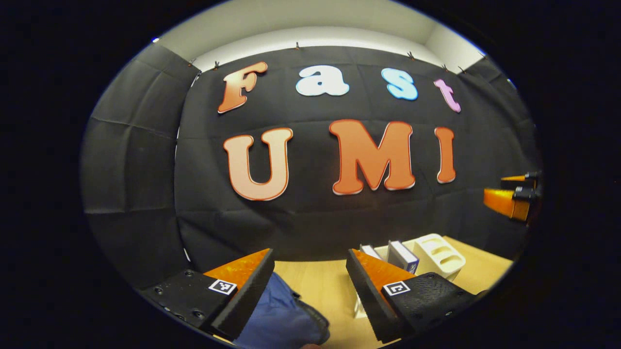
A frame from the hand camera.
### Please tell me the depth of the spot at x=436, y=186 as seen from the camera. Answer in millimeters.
578

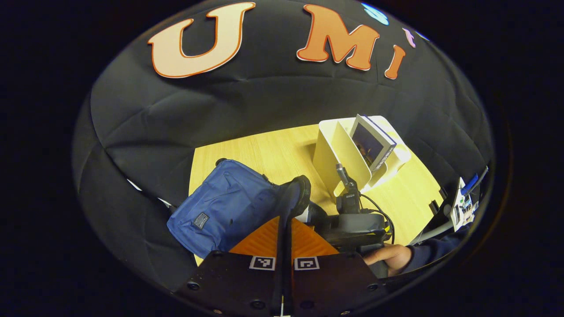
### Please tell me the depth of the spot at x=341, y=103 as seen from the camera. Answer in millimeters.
577

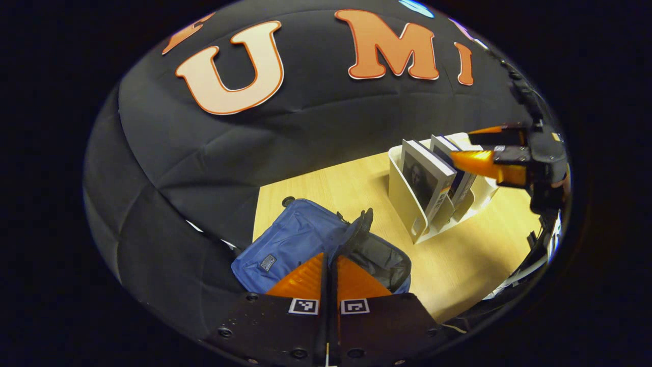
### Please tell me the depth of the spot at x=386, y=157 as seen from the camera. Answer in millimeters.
645

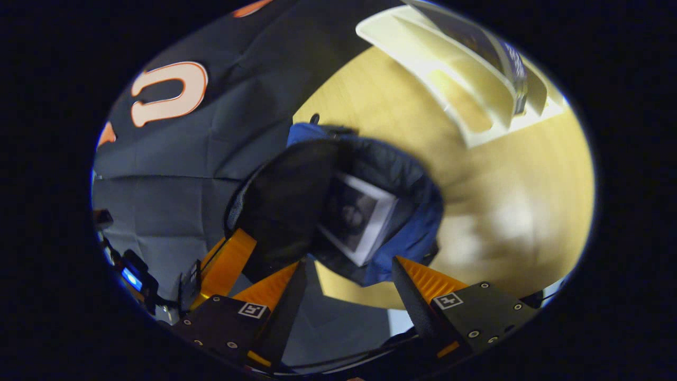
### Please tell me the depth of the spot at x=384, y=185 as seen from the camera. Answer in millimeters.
298

